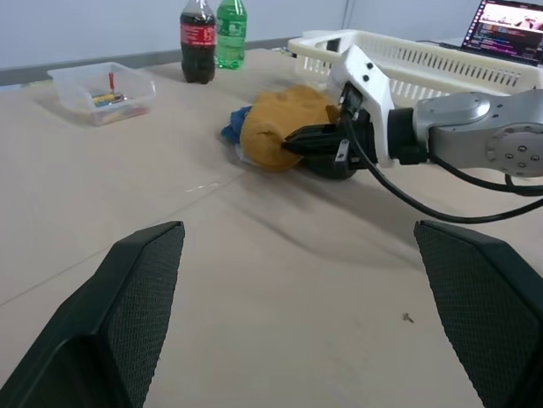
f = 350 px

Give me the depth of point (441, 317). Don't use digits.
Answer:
Nine centimetres.
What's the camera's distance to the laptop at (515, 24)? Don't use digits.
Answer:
One hundred thirty-seven centimetres.
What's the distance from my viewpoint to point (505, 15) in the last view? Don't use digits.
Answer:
One hundred thirty-nine centimetres.
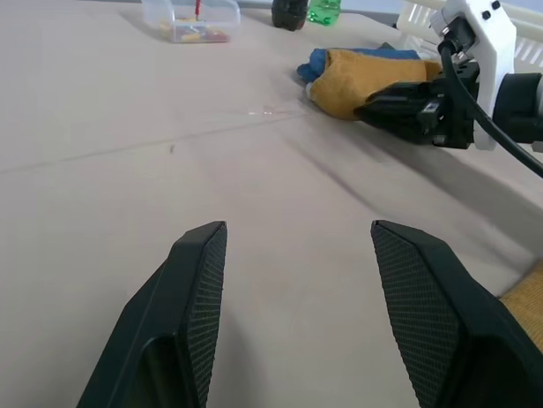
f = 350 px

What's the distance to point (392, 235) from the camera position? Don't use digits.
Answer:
Nine centimetres.
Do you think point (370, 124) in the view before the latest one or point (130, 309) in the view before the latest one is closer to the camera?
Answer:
Point (130, 309) in the view before the latest one.
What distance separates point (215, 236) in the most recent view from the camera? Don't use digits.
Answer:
Nine centimetres.
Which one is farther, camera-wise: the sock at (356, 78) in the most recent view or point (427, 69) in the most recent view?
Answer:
Point (427, 69) in the most recent view.
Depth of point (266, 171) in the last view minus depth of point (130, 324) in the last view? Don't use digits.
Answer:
Seventeen centimetres.
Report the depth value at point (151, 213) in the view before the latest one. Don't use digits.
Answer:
Thirty centimetres.
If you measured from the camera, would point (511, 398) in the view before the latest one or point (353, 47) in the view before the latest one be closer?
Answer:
Point (511, 398) in the view before the latest one.
